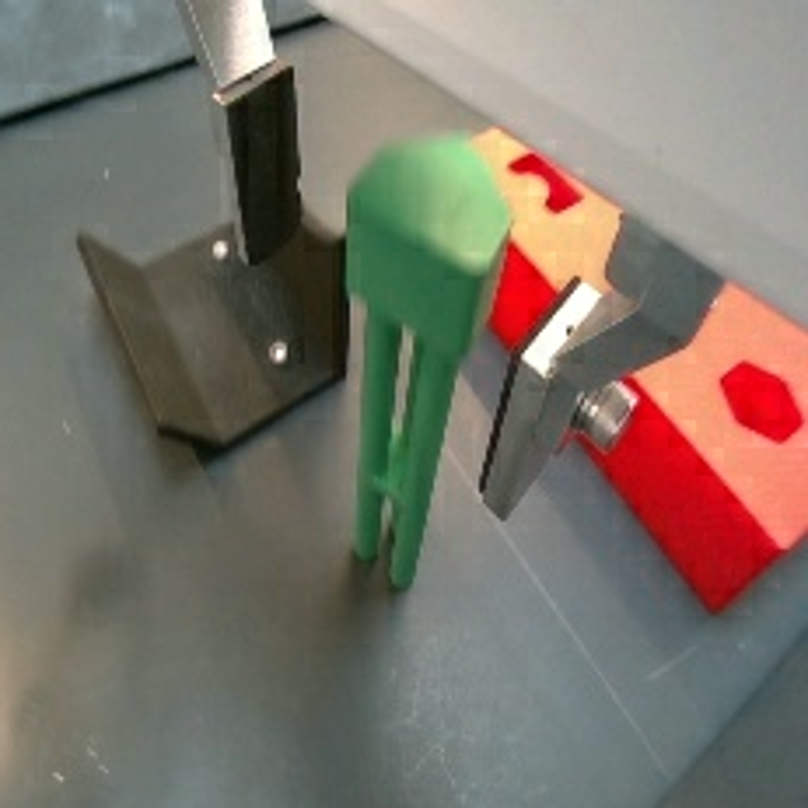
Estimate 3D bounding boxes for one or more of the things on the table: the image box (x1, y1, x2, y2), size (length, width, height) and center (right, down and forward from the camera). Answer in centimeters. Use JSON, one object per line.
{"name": "green plastic peg", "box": [346, 136, 511, 588], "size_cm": [3.9, 2.9, 15.1], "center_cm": [0.1, 1.0, 20.0]}
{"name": "black metal bracket", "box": [77, 213, 350, 451], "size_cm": [11.5, 9.9, 5.8], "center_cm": [-10.4, -3.9, 28.7]}

